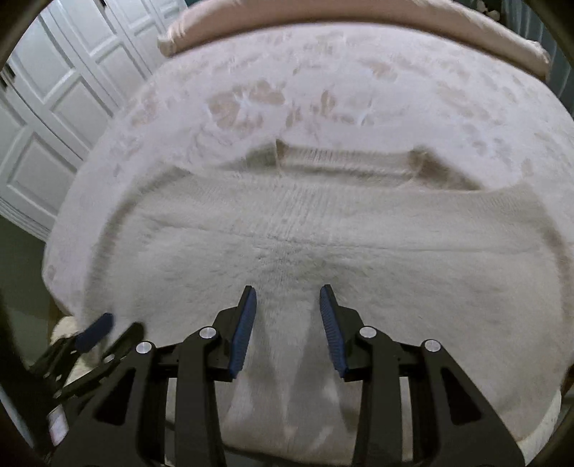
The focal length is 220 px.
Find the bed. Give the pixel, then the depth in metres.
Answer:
[251,72], 0.319 metres

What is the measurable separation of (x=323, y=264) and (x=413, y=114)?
218mm

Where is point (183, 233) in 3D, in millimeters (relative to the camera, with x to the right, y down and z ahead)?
(-87, -2, 172)

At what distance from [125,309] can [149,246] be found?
67mm

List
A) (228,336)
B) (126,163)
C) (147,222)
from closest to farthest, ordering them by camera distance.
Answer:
1. (228,336)
2. (147,222)
3. (126,163)

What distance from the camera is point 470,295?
12.3 cm

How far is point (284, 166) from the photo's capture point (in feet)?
0.679

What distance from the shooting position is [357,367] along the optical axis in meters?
0.066

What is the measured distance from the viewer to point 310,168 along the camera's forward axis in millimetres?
199

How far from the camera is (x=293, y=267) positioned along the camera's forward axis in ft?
0.489

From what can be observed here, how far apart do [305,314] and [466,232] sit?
15.0cm

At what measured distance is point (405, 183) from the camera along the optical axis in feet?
0.568

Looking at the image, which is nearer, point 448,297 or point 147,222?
point 448,297

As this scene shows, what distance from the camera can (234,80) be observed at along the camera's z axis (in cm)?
31.7

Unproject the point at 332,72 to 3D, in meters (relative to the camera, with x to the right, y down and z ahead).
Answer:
(0.071, -0.255, 0.272)

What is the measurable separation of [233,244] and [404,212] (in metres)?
0.136

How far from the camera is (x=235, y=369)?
0.227ft

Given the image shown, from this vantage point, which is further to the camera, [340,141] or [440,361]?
[340,141]
